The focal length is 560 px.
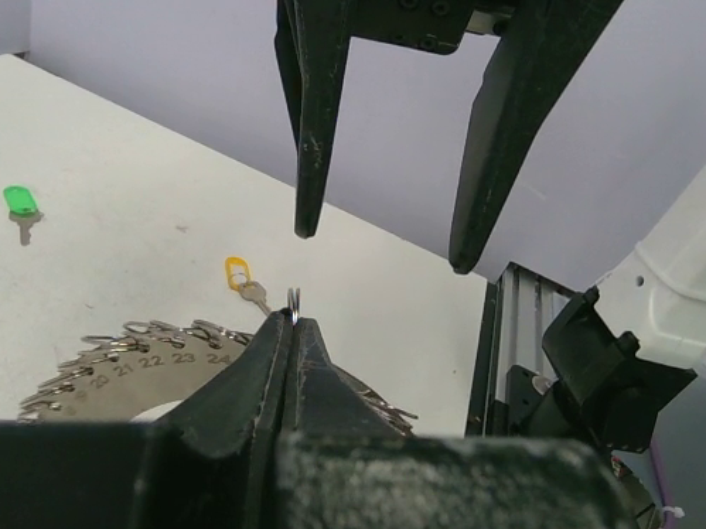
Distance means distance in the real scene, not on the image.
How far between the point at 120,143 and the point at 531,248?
20.30 inches

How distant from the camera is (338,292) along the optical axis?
1.823 feet

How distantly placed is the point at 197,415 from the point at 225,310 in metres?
0.407

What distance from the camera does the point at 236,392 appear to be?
9.0 centimetres

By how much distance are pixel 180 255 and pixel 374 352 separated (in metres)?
0.201

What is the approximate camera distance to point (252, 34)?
67.4 cm

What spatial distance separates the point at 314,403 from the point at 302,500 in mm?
56

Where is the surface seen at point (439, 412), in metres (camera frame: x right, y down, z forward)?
(0.072, 0.124, 0.474)

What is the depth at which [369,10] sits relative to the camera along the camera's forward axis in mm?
174

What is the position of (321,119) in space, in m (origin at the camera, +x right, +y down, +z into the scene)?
(-0.008, -0.036, 0.138)

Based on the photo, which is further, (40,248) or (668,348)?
(40,248)

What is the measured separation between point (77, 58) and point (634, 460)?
0.829 metres

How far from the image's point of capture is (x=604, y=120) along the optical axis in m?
0.622

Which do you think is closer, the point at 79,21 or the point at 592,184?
the point at 592,184

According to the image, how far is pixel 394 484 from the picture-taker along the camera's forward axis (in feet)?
0.105

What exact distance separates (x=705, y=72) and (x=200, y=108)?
581 millimetres

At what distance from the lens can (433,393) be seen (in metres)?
0.489

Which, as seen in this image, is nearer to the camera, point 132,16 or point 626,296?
point 626,296

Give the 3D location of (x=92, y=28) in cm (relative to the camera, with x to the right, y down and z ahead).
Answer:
(-35.4, -32.0, 72.7)

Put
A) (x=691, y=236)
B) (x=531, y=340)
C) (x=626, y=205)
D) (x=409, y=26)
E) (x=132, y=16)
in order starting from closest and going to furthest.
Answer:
(x=409, y=26) → (x=691, y=236) → (x=531, y=340) → (x=626, y=205) → (x=132, y=16)

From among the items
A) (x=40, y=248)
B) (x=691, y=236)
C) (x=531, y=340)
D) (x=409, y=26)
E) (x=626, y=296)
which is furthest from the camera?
(x=531, y=340)

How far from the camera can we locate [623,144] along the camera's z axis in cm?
62.9

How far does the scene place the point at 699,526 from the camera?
47.8 cm
